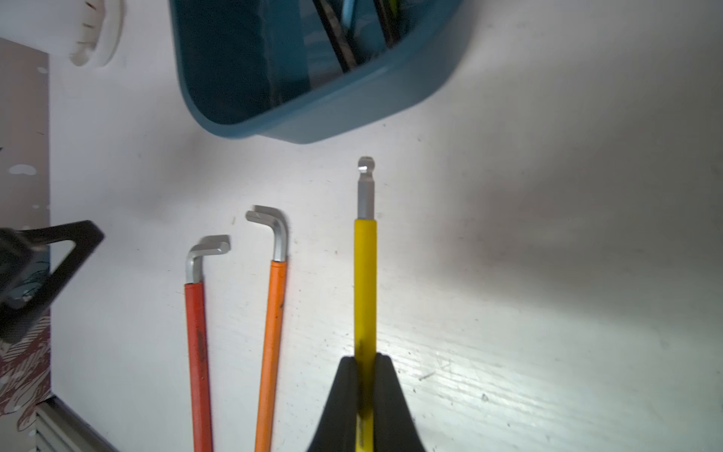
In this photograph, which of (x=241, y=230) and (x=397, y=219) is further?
(x=241, y=230)

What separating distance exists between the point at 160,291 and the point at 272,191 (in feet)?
0.581

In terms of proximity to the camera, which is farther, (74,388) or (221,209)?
(74,388)

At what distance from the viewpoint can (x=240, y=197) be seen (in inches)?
8.33

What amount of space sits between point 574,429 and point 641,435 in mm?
24

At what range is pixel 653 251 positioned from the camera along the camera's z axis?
0.109m

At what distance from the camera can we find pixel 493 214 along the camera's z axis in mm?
135

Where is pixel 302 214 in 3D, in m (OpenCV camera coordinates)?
(-0.042, -0.007, 0.185)

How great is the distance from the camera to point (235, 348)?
217 millimetres

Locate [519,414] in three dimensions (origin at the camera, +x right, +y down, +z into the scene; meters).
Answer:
(0.083, 0.092, 0.131)

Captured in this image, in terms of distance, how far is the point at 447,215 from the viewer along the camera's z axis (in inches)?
5.66

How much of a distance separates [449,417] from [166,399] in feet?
0.931

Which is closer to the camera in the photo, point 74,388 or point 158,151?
point 158,151

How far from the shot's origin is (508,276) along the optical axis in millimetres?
132

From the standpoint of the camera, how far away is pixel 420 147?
150 mm

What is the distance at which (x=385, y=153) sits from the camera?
158 millimetres

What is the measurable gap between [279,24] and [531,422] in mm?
285
